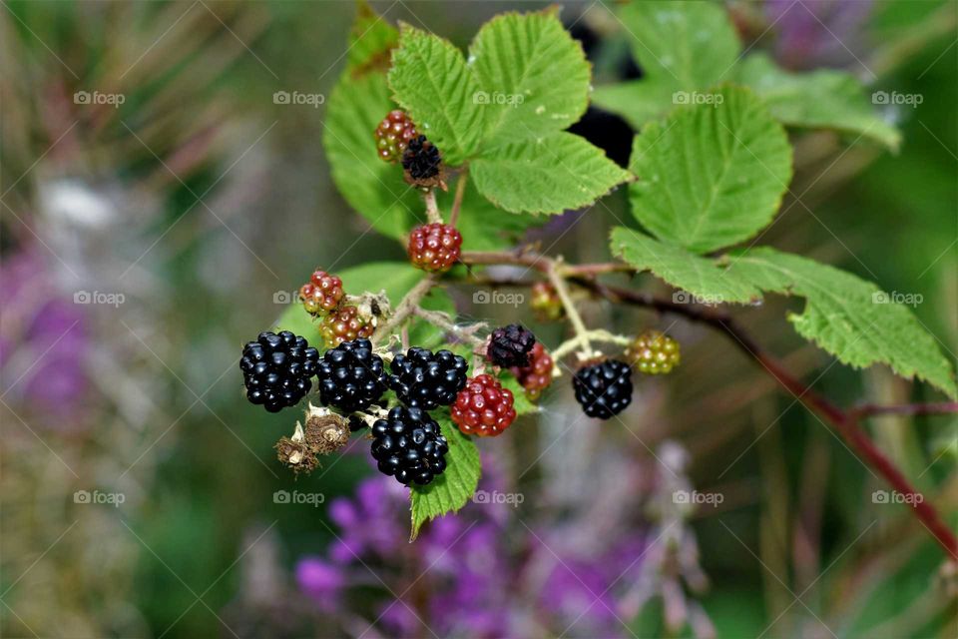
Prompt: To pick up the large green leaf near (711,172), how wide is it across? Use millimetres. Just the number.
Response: 37

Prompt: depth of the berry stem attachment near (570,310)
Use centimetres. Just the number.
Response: 29.6

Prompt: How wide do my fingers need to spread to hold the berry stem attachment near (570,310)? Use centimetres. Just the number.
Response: 0.2

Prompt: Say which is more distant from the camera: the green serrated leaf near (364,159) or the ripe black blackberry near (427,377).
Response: green serrated leaf

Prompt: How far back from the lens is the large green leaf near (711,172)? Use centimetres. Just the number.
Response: 31.6

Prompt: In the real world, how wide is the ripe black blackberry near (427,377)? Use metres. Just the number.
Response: 0.016

